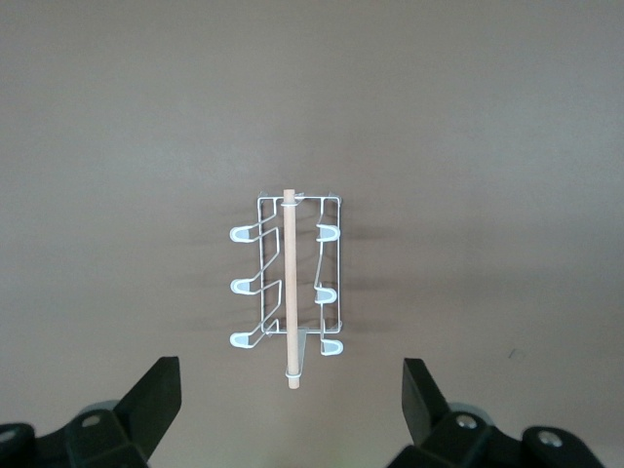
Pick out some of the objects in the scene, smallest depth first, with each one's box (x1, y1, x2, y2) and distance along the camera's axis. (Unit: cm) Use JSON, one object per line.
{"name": "wooden dowel", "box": [283, 189, 299, 389], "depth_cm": 44.7}
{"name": "white wire rack", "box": [230, 192, 343, 378], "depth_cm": 63.5}

